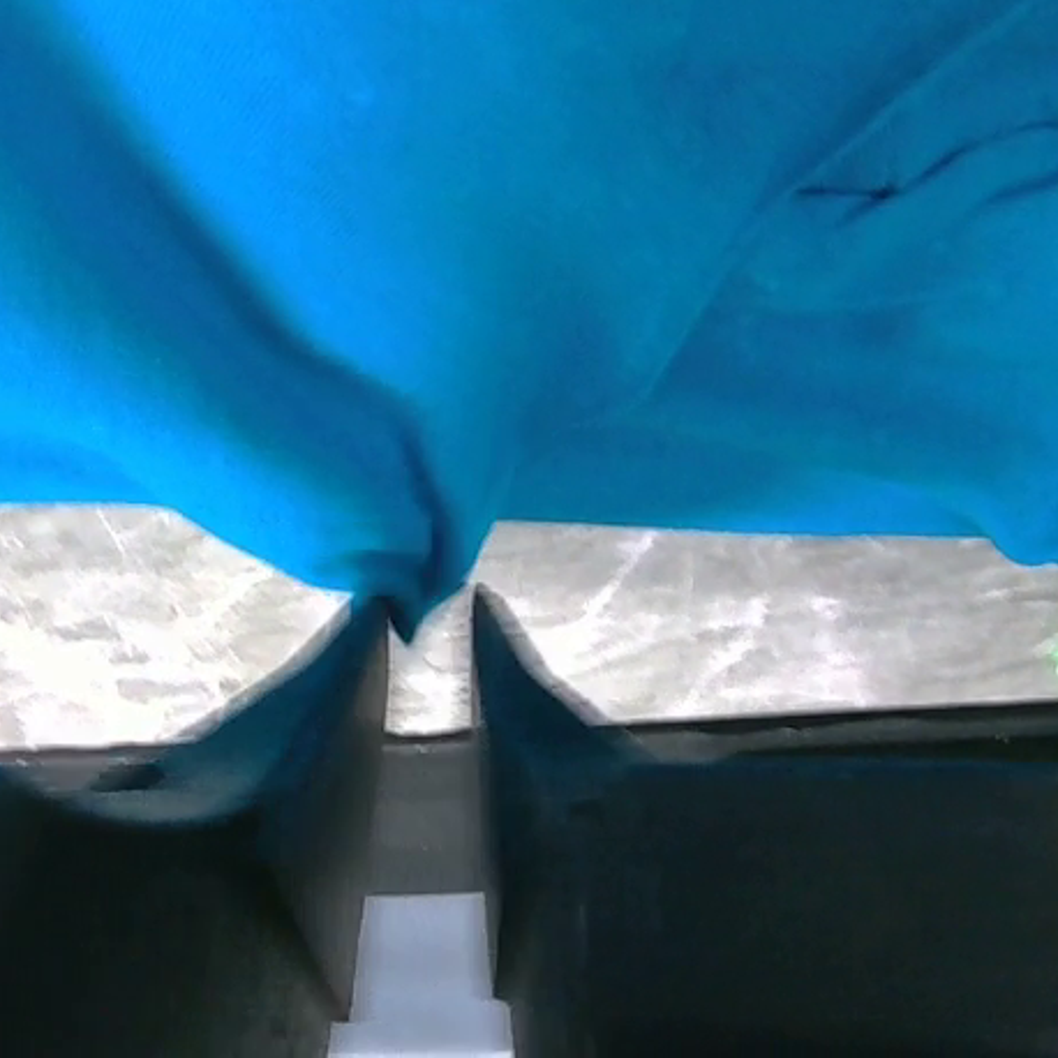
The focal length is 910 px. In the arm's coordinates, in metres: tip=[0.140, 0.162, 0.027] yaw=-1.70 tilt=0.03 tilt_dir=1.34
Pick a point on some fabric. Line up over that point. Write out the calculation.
Fabric: pixel (352, 259)
Spot straight below the gripper: (428, 598)
Gap right in the image ~ -0.008 m
Gap up in the image ~ 0.059 m
Image right, in the arm's axes = (cos(yaw), sin(yaw)) = (cos(-1.70), sin(-1.70)) = (-0.129, -0.992)
Image up, in the arm's axes = (-sin(yaw), cos(yaw)) = (0.992, -0.129)
Move = gap right * image right + gap up * image up = -0.008 * (-0.129, -0.992) + 0.059 * (0.992, -0.129) = (0.060, 0.000) m
Target = tip + move = (0.140, 0.162) + (0.060, 0.000) = (0.200, 0.162) m
Distance to move = sqrt(0.060**2 + 0.000**2) = 0.060 m
Already lined up (within 0.02 m)? 0.060 >= 0.02, so no
